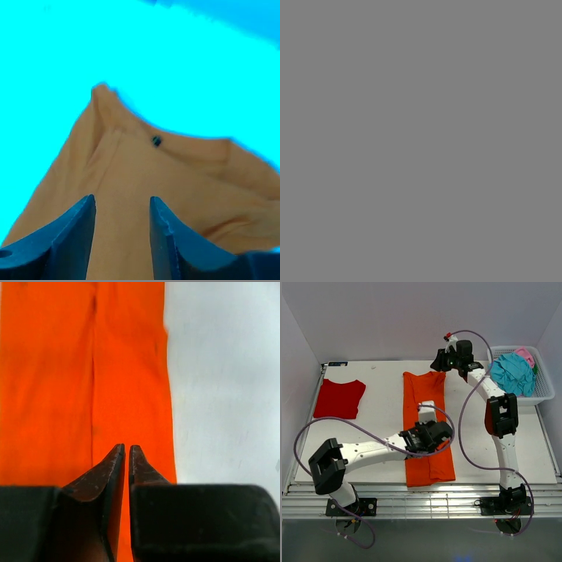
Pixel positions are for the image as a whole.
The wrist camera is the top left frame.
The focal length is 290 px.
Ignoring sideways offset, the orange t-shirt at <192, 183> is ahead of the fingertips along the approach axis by 7.5cm.
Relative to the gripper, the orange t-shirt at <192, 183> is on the right.
